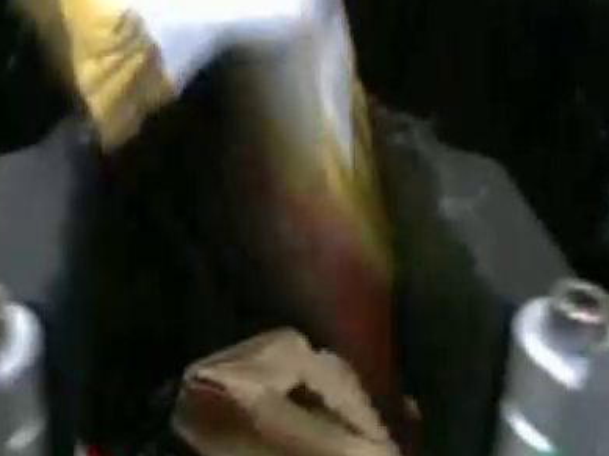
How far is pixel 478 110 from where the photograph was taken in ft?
0.980

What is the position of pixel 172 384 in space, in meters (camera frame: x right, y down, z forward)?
(-0.064, 0.057, 0.367)

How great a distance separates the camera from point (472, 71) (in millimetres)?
295

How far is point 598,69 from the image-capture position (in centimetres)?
26.1

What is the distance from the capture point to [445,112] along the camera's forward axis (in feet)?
1.009

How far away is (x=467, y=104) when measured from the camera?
0.987 ft

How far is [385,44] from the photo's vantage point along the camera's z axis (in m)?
0.305

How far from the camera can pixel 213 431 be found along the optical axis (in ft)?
1.151

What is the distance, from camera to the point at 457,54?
0.295m

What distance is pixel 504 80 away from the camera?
0.288 meters
